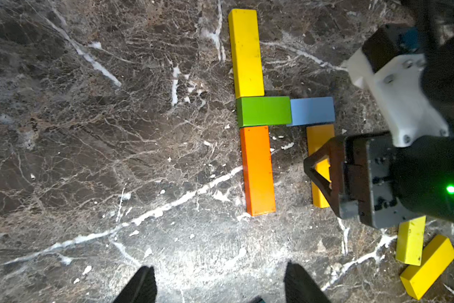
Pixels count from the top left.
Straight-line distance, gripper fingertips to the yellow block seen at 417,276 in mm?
369
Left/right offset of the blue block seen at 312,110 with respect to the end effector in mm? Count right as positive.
112
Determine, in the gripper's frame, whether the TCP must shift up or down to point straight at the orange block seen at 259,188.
down
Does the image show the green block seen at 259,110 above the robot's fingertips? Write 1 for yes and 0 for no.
1
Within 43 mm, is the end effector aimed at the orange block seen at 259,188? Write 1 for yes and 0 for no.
0
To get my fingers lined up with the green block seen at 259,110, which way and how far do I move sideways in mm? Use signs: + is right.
47
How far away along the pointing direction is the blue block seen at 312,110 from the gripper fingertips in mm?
205
